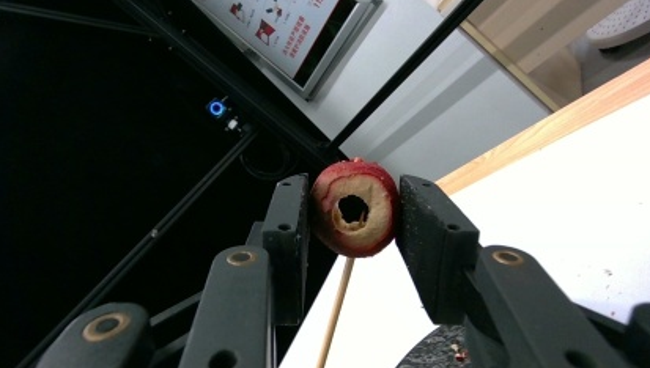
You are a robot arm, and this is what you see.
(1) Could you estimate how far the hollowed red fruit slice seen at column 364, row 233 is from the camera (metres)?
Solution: 0.11 meters
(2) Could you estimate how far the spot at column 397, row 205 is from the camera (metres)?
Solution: 0.11 meters
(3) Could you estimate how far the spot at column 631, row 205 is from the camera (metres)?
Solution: 0.22 meters
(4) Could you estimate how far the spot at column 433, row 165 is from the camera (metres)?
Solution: 1.75 meters
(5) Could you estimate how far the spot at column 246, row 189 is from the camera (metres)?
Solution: 1.54 meters
